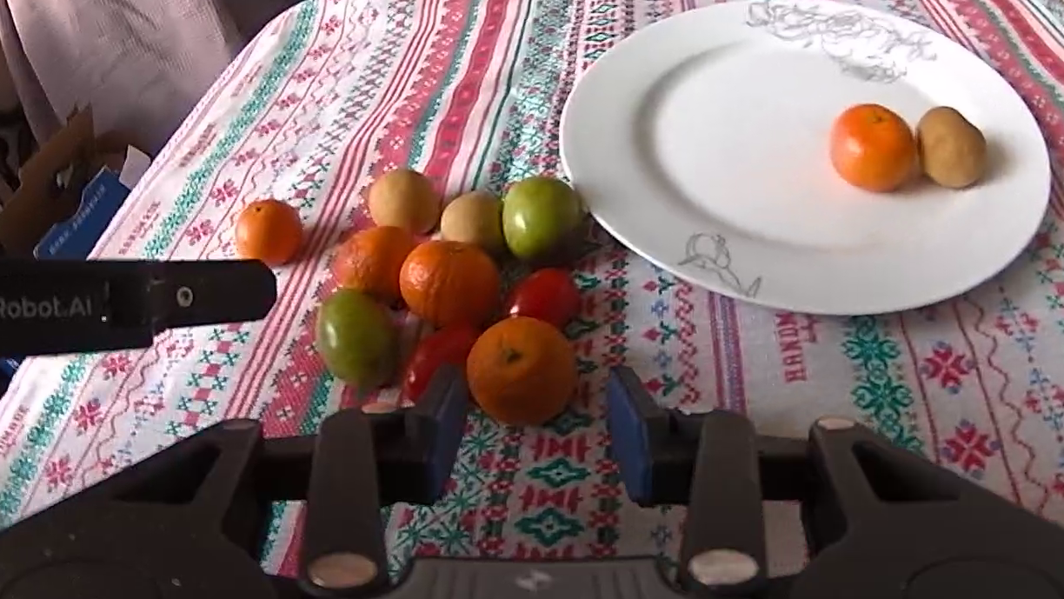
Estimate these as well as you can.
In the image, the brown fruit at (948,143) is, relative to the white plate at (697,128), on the right.
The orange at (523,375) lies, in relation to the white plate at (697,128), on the left side of it in the image.
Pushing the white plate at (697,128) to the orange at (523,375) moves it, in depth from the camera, closer
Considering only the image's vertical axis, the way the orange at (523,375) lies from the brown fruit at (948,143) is down.
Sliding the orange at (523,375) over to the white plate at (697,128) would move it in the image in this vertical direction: up.
